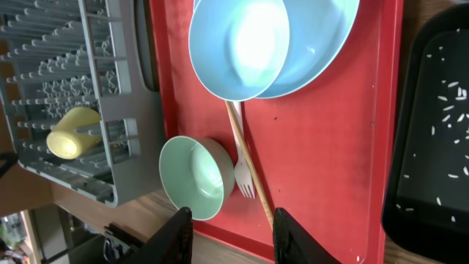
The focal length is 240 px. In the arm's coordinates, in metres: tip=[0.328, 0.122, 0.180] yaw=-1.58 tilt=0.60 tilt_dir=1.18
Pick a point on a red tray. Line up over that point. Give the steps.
Red tray: at (319, 130)
Where the gripper would land: (330, 132)
Error right in the picture ~ -0.011 m
Error up in the picture ~ 0.000 m
Picture right, in the arm's axes = (cos(yaw), sin(yaw)) = (cos(-1.58), sin(-1.58)) = (-0.009, -1.000)
Picture up, in the arm's axes = (-sin(yaw), cos(yaw)) = (1.000, -0.009)
Move = error right * picture right + error up * picture up = -0.011 * (-0.009, -1.000) + 0.000 * (1.000, -0.009) = (0.000, 0.011) m
Target = tip + move = (0.328, 0.122) + (0.000, 0.011) = (0.328, 0.133) m
Length of the move = sqrt(0.000**2 + 0.011**2) = 0.011 m
Lined up already (within 0.02 m)? 0.011 < 0.02, so yes
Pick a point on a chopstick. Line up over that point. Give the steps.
Chopstick: at (230, 107)
Where the gripper would land: (330, 132)
Error right in the picture ~ -0.120 m
Error up in the picture ~ 0.019 m
Picture right, in the arm's axes = (cos(yaw), sin(yaw)) = (cos(-1.58), sin(-1.58)) = (-0.009, -1.000)
Picture up, in the arm's axes = (-sin(yaw), cos(yaw)) = (1.000, -0.009)
Move = error right * picture right + error up * picture up = -0.120 * (-0.009, -1.000) + 0.019 * (1.000, -0.009) = (0.020, 0.120) m
Target = tip + move = (0.328, 0.122) + (0.020, 0.120) = (0.348, 0.242) m
Length of the move = sqrt(0.020**2 + 0.120**2) = 0.122 m
Lined up already (within 0.02 m)? 0.122 >= 0.02, so no
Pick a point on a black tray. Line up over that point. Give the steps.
Black tray: at (426, 226)
Where the gripper would land: (330, 132)
Error right in the picture ~ 0.091 m
Error up in the picture ~ -0.076 m
Picture right, in the arm's axes = (cos(yaw), sin(yaw)) = (cos(-1.58), sin(-1.58)) = (-0.009, -1.000)
Picture up, in the arm's axes = (-sin(yaw), cos(yaw)) = (1.000, -0.009)
Move = error right * picture right + error up * picture up = 0.091 * (-0.009, -1.000) + (-0.076) * (1.000, -0.009) = (-0.077, -0.090) m
Target = tip + move = (0.328, 0.122) + (-0.077, -0.090) = (0.251, 0.032) m
Length of the move = sqrt((-0.077)**2 + (-0.090)**2) = 0.118 m
Lined up already (within 0.02 m)? 0.118 >= 0.02, so no
